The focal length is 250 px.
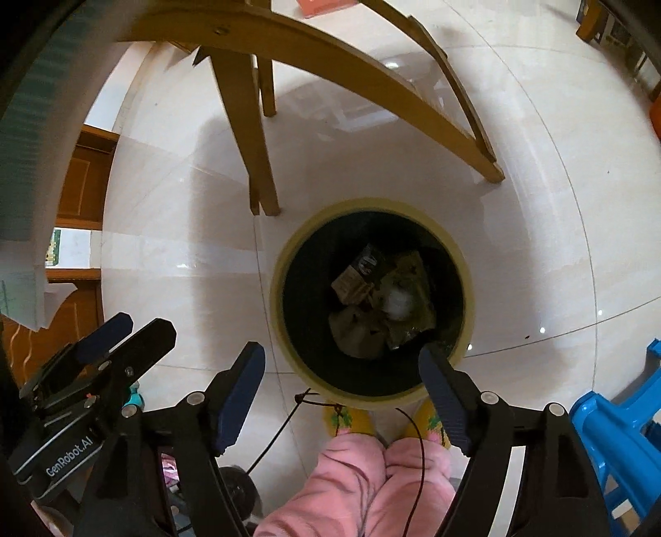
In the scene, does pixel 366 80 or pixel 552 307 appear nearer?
pixel 366 80

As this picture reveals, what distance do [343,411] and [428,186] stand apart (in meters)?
0.536

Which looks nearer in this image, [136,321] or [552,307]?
[552,307]

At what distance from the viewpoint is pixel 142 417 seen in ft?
0.213

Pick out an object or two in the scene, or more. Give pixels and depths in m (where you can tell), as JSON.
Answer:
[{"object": "white crumpled packet", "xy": [398, 301]}, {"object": "beige cloth", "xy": [355, 331], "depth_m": 0.440}, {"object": "blue plastic stool", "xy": [619, 433]}]

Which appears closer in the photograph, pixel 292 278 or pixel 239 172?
pixel 292 278

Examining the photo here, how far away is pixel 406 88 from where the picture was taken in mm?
191

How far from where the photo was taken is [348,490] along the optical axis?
0.358 m

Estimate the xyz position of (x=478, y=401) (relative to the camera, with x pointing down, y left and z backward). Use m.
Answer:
(0.043, -0.051, -0.075)

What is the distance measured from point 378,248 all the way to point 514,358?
1.247ft

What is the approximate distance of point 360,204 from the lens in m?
0.288

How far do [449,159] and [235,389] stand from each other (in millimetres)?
578

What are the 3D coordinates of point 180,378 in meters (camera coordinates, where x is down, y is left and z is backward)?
(0.371, 0.621, -0.808)

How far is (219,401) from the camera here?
7.8 centimetres

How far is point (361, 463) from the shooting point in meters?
0.420

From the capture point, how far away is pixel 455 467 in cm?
45.5

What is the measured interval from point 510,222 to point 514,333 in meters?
0.232

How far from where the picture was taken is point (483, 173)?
402 mm
